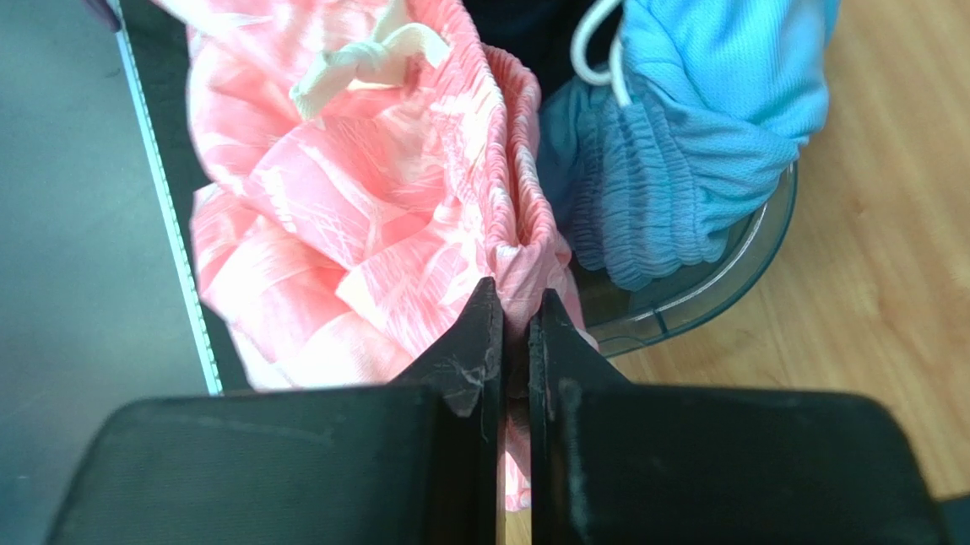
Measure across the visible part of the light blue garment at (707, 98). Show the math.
Actual size ≈ 8.8 cm
Edge pixels: (621, 37), (793, 160)
Size in the image = √((793 − 621)² + (160 − 37)²) = 211 px
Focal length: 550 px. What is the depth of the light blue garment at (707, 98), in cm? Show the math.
Depth = focal length × actual size ÷ size in the image = 550 × 8.8 ÷ 211 = 22.9 cm
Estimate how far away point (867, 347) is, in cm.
29.3
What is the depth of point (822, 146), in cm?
30.7
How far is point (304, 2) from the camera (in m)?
0.262
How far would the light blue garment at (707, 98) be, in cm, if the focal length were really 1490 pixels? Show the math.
Depth = focal length × actual size ÷ size in the image = 1490 × 8.8 ÷ 211 = 62.1 cm
